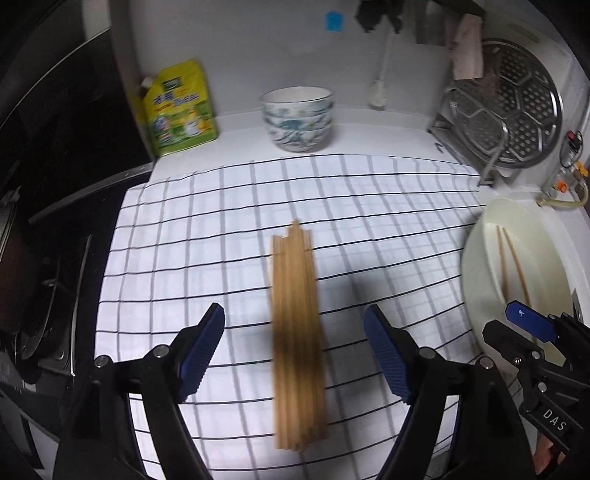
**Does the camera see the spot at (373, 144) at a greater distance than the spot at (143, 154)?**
Yep.

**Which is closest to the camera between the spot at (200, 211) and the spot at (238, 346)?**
spot at (238, 346)

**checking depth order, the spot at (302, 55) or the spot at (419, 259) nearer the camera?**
spot at (419, 259)

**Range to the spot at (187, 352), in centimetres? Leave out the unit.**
7.0

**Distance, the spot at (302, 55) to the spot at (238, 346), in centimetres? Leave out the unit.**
47.6

